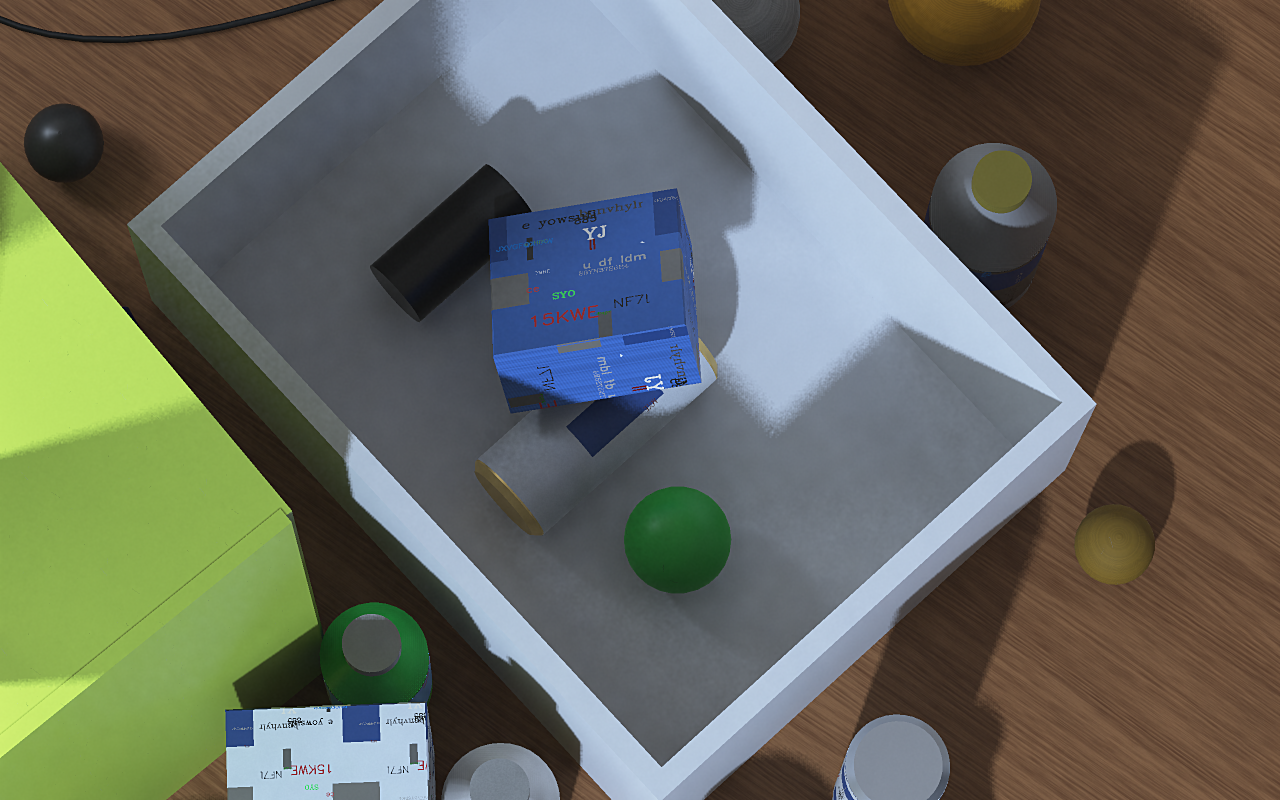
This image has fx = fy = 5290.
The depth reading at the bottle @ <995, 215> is 8.9 ft.
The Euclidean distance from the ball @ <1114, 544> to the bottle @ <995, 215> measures 0.7 ft.
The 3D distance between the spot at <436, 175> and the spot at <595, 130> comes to 0.3 ft.
